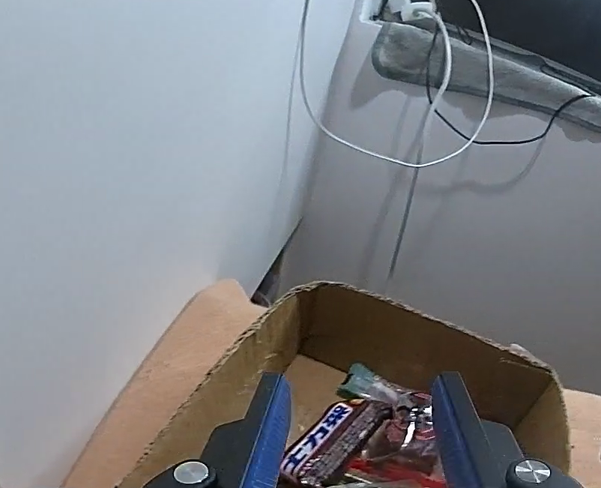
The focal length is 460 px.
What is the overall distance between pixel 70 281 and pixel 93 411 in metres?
0.088

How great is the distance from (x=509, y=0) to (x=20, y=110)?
1.400 metres

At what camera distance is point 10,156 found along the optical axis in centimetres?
13.2

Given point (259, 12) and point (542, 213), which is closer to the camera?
point (259, 12)

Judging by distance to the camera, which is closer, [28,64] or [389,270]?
[28,64]

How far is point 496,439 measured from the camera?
8.6cm

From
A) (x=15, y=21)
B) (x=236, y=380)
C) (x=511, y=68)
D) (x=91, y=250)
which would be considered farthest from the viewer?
(x=511, y=68)

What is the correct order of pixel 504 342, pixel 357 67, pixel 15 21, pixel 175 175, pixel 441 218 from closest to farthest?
1. pixel 15 21
2. pixel 175 175
3. pixel 357 67
4. pixel 441 218
5. pixel 504 342

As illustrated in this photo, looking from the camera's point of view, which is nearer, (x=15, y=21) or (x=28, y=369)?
(x=15, y=21)

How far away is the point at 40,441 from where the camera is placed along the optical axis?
18.0 centimetres

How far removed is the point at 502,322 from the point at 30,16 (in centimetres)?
78.6

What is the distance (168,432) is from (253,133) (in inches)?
10.59

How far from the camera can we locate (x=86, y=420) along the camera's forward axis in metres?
0.222

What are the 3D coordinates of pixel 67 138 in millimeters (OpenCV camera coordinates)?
(-91, -41, 159)

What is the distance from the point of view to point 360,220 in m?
0.733

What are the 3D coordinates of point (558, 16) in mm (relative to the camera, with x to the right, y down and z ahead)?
(746, -701, 1100)

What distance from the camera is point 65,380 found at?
0.198 m

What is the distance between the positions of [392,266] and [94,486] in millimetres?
617

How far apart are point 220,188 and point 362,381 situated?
7.00 inches

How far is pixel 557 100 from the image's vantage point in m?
0.557

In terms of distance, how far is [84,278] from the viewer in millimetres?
200

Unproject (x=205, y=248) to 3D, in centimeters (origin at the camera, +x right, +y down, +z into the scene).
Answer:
(-7.4, 0.3, 35.4)

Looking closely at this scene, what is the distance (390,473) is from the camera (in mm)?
203
